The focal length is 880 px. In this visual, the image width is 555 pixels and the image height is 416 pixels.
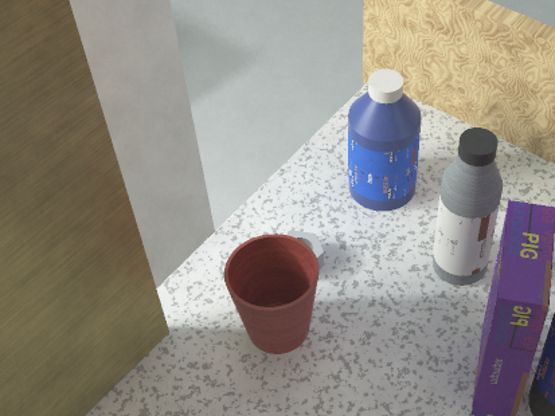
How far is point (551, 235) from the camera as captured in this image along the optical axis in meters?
0.594

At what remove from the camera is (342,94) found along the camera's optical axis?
2.224 metres

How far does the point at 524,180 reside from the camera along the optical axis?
84.7 centimetres

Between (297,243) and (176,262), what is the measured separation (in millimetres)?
755

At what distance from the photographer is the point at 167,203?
4.415 ft

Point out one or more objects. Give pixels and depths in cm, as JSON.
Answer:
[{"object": "box", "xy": [515, 309], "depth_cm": 56.7}, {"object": "cup", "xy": [273, 283], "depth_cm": 75.4}, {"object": "bottle", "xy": [468, 210], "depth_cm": 69.3}]

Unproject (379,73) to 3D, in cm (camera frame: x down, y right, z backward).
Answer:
(-11.7, 8.8, -75.7)

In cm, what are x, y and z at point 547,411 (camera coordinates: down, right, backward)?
(15.8, 20.8, -65.9)

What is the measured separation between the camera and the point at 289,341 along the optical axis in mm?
724

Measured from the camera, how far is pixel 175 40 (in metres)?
1.188

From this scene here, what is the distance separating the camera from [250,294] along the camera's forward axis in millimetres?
747

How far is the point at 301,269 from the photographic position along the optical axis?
0.728 m
